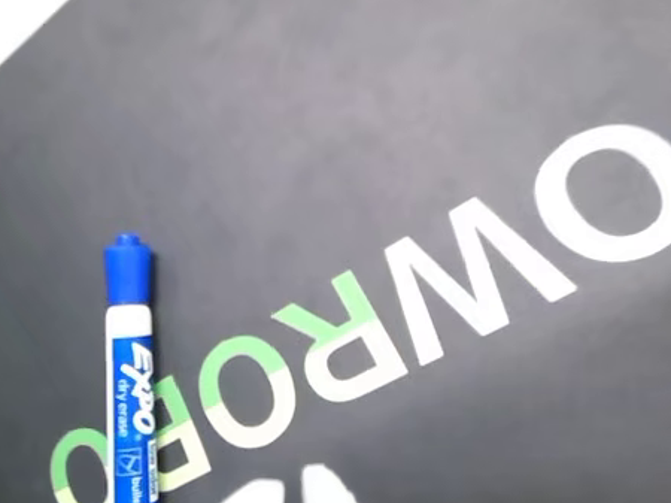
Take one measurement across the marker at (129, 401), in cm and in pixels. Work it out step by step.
Physical size ≈ 1.6 cm
Edge pixels: (108, 401), (152, 401)
Size in the image = 152 - 108 = 44 px
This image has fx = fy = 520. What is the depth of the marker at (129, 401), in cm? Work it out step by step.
Distance = focal length × physical size / size in the image = 520 × 1.6 / 44 = 18.9 cm
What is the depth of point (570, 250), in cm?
15.3
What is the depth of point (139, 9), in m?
0.224
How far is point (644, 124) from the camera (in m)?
0.148
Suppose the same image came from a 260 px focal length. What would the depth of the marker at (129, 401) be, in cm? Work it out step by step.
Distance = focal length × physical size / size in the image = 260 × 1.6 / 44 = 9.5 cm
